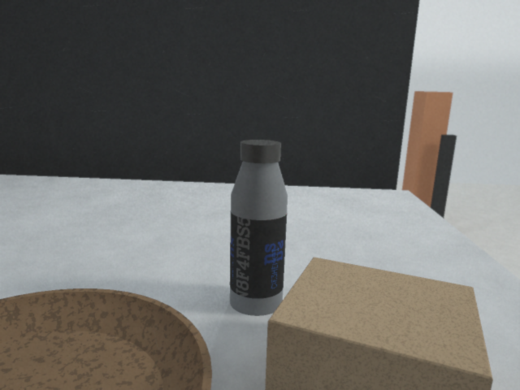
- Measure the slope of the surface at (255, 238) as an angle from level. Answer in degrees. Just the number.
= 90
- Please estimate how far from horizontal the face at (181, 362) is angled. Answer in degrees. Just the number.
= 38
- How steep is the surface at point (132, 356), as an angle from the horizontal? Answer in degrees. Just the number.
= 0
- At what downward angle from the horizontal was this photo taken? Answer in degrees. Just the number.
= 15
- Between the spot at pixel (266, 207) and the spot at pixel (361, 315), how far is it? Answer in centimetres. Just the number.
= 10.5
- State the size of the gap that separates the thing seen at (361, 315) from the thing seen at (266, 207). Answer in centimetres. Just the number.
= 2.9
